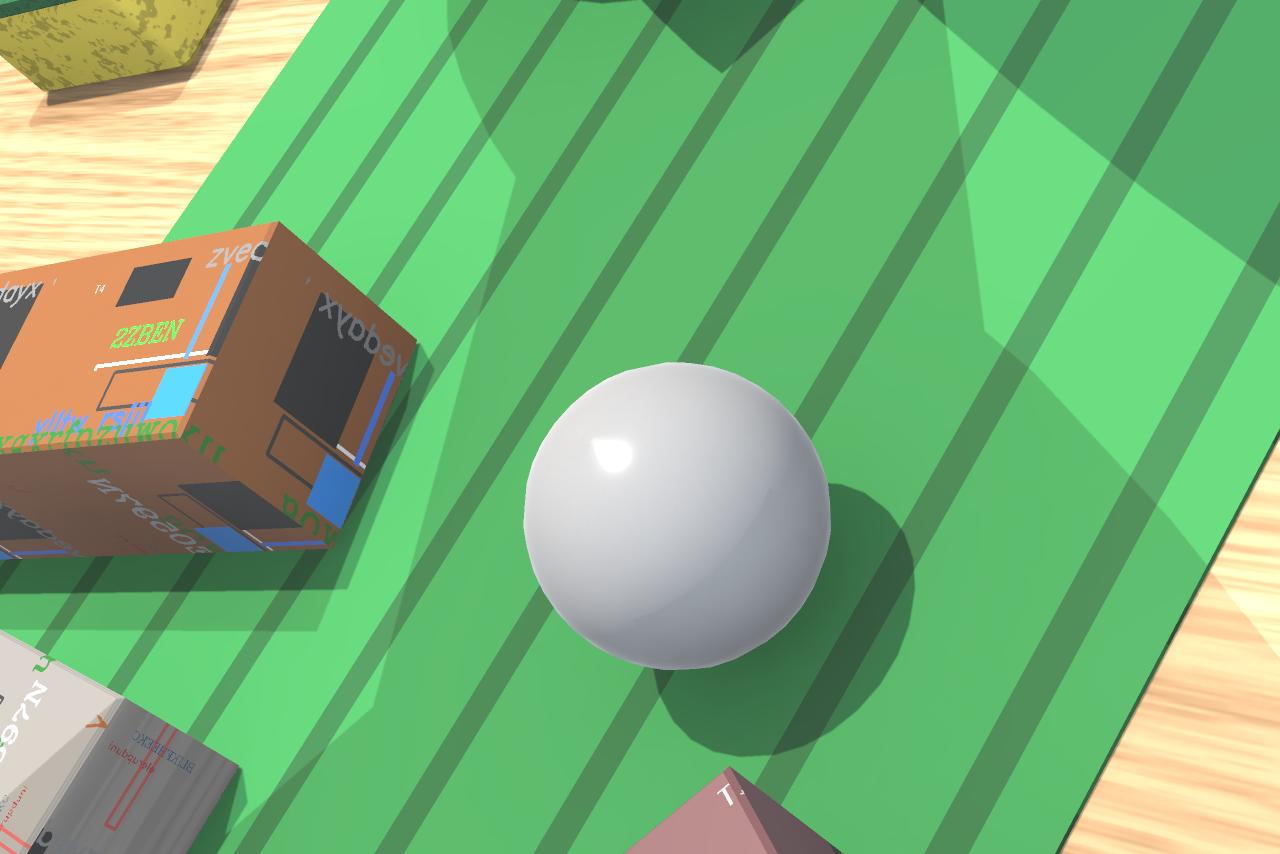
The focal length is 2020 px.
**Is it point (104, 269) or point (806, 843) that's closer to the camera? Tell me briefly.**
Point (806, 843) is nearer.

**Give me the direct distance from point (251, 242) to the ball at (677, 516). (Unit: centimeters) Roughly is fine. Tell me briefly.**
I'd say 13 centimeters.

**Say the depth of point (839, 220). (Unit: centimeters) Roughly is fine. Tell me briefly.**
That's 33 centimeters.

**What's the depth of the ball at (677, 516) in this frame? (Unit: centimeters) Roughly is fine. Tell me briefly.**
The depth is 26 centimeters.

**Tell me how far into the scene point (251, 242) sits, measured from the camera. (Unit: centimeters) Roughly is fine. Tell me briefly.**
Maybe 35 centimeters.

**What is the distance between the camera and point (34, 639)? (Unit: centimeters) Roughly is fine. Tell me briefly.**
It's 40 centimeters away.

